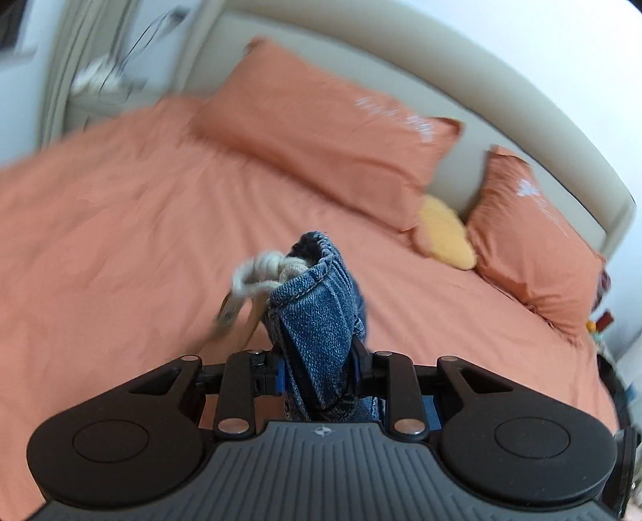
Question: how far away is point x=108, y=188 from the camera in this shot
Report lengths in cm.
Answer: 41.3 cm

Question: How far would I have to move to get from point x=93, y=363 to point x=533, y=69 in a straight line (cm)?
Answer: 131.2 cm

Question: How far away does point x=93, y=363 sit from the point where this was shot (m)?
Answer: 0.233 m

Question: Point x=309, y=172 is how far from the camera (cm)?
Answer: 67.9 cm

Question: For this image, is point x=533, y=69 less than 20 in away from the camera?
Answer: no

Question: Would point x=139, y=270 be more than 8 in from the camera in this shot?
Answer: yes

